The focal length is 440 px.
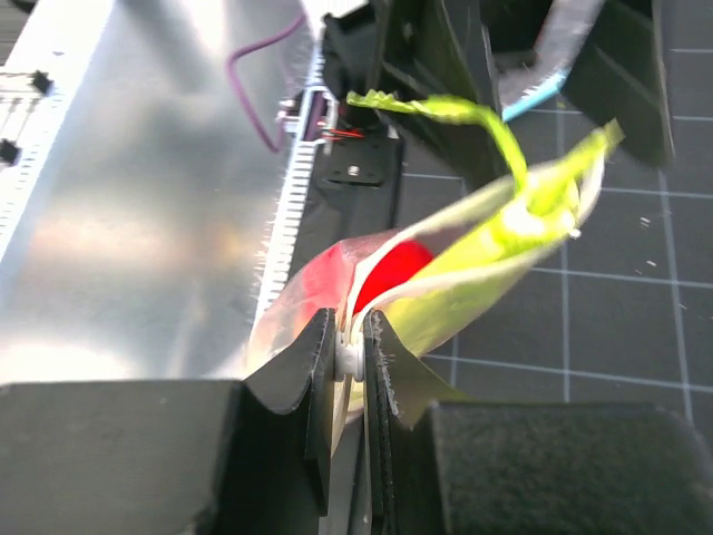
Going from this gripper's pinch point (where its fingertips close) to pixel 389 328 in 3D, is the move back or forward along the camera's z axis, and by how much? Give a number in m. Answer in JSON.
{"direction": "back", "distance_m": 0.029}

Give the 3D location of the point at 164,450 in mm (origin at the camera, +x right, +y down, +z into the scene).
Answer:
(-14, 13, 31)

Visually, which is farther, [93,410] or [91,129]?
[91,129]

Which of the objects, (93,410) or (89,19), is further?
(89,19)

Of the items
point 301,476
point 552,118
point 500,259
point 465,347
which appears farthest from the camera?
point 552,118

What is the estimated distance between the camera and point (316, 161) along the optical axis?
20.75 inches

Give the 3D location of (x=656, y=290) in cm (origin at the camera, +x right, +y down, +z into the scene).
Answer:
(30.3, 2.4, 43.8)

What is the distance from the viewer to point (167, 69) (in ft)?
1.998

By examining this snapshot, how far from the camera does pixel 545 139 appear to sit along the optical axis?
0.511 metres

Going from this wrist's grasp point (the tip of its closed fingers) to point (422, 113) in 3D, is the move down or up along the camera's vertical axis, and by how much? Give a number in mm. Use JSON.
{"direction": "up", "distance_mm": 85}

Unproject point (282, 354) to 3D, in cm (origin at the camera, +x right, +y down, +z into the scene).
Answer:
(-1.7, 2.0, 9.8)

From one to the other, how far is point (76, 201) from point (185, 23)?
309 mm

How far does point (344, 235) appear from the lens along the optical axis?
0.490m

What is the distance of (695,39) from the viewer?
53.9 centimetres

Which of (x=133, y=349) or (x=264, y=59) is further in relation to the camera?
(x=264, y=59)

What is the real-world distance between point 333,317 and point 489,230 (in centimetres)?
6.3

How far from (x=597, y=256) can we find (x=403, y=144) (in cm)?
25.1

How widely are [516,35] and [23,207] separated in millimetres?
603

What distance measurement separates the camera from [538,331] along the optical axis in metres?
0.436

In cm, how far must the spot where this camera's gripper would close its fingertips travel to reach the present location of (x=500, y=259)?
5.7

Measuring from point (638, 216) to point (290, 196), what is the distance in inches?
15.27

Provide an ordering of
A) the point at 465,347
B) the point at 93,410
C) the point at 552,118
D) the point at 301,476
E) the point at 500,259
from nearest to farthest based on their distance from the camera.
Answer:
the point at 93,410 → the point at 301,476 → the point at 500,259 → the point at 465,347 → the point at 552,118

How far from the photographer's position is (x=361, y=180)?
19.93 inches

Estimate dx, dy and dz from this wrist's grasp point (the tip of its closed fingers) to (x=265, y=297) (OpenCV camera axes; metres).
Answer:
(-0.098, 0.015, 0.325)

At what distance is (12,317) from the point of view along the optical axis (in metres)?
0.496

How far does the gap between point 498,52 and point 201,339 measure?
0.389 metres

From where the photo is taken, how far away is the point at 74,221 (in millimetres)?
534
